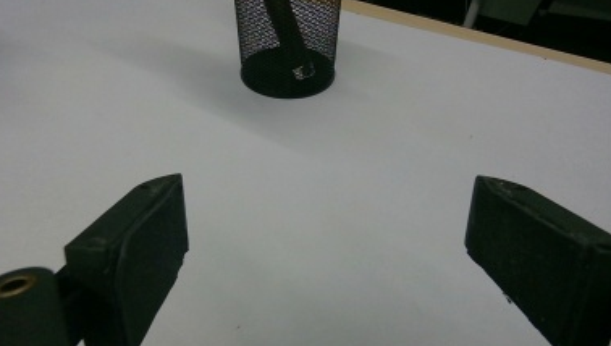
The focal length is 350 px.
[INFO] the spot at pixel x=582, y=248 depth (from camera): 6.8 centimeters
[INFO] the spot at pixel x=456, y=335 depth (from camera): 15.7 centimeters
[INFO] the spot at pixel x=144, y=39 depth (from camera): 35.1 centimeters
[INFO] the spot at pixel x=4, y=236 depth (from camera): 18.0 centimeters
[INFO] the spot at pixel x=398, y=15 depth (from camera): 47.4 centimeters
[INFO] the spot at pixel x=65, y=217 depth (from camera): 19.1 centimeters
